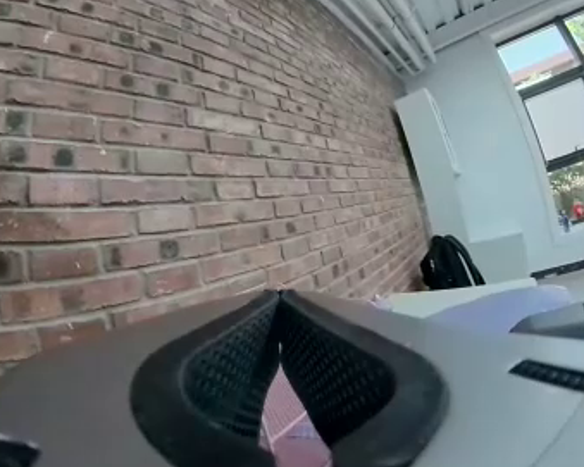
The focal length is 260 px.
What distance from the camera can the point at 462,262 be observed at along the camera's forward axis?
4.256 ft

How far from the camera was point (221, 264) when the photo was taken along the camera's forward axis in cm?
56.9

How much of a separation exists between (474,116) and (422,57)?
878 millimetres

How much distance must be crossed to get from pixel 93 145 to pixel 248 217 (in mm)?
381

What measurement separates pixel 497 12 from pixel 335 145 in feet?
9.627

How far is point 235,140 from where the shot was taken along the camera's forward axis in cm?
63.2

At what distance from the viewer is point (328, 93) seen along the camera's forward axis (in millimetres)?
1077

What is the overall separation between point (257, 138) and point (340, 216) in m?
0.446

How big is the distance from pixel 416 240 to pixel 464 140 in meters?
1.591

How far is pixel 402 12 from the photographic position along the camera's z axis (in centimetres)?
146.4

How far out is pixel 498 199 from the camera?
7.551 feet

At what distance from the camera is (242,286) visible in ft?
1.989

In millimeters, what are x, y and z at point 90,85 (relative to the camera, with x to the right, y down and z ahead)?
(-390, -261, 358)

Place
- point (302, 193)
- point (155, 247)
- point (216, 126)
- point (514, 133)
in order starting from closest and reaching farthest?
point (155, 247)
point (216, 126)
point (302, 193)
point (514, 133)

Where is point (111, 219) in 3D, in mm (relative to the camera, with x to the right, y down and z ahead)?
(-313, -10, 399)

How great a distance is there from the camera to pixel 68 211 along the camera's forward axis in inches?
13.50

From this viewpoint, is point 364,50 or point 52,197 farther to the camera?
point 364,50

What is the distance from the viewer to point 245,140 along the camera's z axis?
65.8 centimetres

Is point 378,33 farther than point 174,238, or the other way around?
point 378,33

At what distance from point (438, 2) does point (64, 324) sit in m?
3.418

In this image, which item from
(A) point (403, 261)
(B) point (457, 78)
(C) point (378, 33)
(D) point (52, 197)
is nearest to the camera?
(D) point (52, 197)

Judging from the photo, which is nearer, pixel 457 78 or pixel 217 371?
pixel 217 371

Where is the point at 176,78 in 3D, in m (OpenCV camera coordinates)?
(-0.277, -0.357, 0.504)
